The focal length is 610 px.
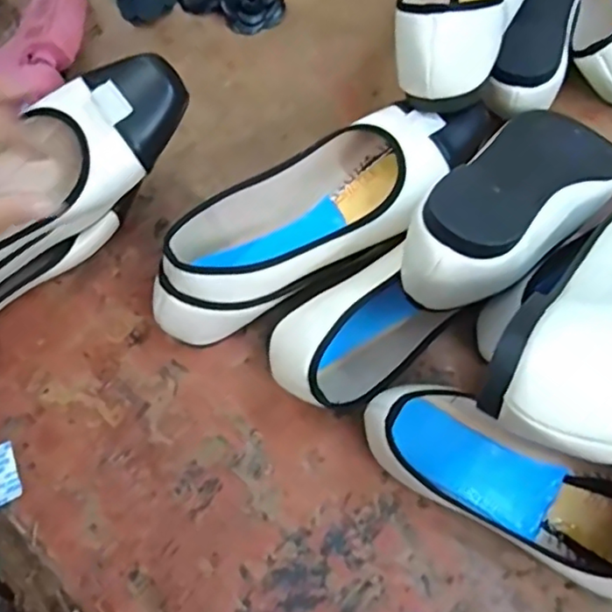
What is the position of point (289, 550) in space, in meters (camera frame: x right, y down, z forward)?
(-0.011, 0.160, 0.410)

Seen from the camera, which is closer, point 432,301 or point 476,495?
point 432,301

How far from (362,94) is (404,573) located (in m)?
0.38

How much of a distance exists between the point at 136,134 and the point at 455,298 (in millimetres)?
222

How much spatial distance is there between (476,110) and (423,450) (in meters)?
0.24

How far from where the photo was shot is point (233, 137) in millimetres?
519

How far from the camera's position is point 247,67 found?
0.54 meters

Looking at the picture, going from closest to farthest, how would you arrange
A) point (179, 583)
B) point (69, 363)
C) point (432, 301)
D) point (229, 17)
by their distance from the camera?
point (432, 301)
point (179, 583)
point (69, 363)
point (229, 17)

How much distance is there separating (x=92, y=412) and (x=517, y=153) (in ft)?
1.13

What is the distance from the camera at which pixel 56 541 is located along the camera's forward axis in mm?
416

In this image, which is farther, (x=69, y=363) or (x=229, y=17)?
(x=229, y=17)

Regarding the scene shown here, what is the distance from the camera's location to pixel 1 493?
42.5 centimetres

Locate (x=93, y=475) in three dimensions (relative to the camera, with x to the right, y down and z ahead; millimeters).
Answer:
(-148, 117, 430)

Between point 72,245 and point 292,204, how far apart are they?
0.548ft

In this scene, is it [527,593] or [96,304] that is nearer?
[527,593]

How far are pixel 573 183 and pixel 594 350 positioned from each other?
0.15 m

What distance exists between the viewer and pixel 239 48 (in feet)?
1.79

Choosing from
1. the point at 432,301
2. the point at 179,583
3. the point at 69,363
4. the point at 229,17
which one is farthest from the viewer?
the point at 229,17

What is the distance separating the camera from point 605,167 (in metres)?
0.41

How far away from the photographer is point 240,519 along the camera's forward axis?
0.42 meters

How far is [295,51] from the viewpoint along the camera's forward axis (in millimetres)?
540

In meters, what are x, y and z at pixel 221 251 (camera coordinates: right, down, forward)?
(-0.061, -0.040, 0.440)

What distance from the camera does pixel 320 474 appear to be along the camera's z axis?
42.4cm
